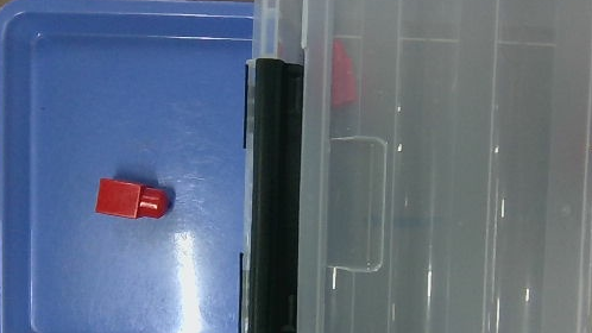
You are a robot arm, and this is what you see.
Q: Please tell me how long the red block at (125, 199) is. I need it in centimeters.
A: Around 6.0 cm long.
